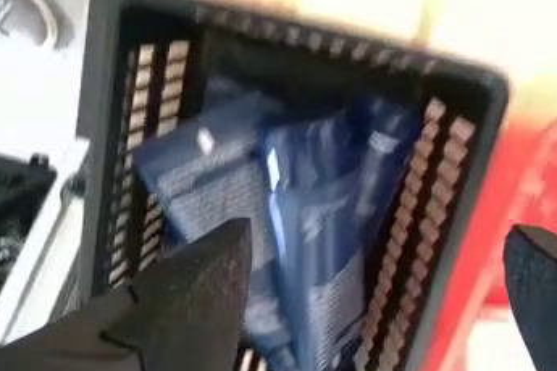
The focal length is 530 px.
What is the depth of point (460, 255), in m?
0.165
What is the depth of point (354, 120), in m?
0.177
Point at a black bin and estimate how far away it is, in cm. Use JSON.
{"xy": [178, 36], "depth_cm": 17.0}
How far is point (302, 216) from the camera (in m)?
0.161
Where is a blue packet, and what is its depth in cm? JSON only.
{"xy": [312, 149], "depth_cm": 16.0}
